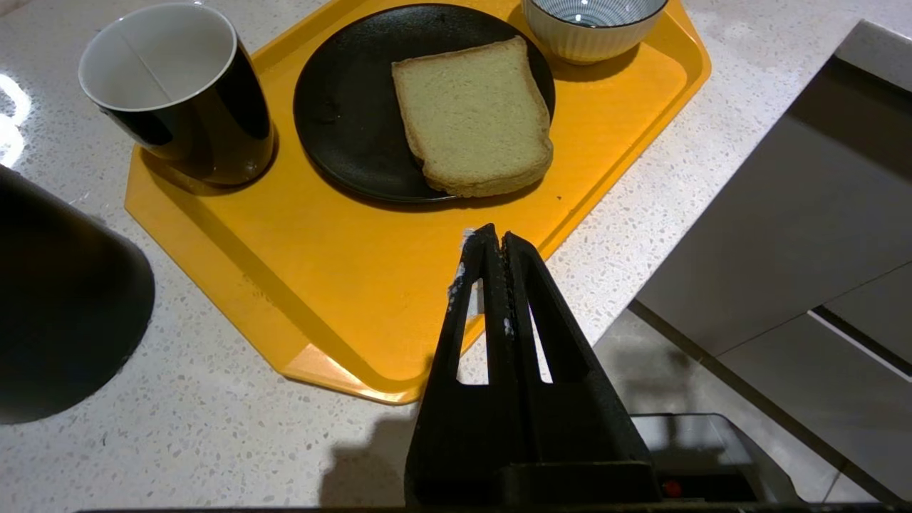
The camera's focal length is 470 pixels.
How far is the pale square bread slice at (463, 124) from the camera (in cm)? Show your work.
Actual span ≈ 10.1 cm
Edge pixels: (407, 137), (545, 107)
Apparent span = √((545 − 407)² + (137 − 107)²) = 141 px
Depth = focal length × actual span / apparent span = 470 × 10.1 / 141 = 33.7 cm
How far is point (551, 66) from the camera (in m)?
0.40
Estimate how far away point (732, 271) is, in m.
0.80
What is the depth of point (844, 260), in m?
0.63
